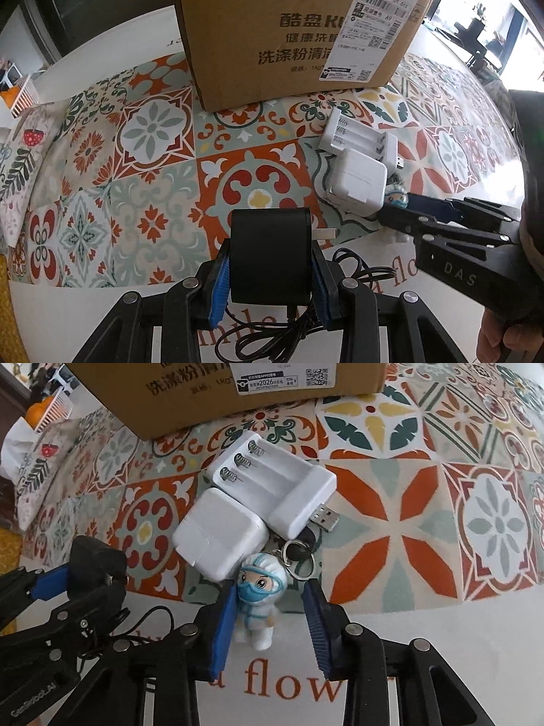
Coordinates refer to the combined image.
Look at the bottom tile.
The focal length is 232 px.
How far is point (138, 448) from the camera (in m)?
0.21
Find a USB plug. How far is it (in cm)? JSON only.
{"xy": [325, 517], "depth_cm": 13.3}
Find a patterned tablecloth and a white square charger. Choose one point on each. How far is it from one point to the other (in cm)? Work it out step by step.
Patterned tablecloth: pixel (436, 493), depth ≈ 12.5 cm
White square charger: pixel (220, 535), depth ≈ 12.3 cm
Difference in the image plane ≈ 14.1 cm
Depth difference = 12.5 - 12.3 = 0.2 cm
Straight-line distance = sqrt(difference in the image plane^2 + depth difference^2) = sqrt(14.1^2 + 0.2^2) = 14.1 cm
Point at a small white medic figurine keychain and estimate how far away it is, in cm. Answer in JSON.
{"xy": [260, 598], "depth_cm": 10.8}
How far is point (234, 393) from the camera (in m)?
0.16
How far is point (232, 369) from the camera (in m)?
0.14
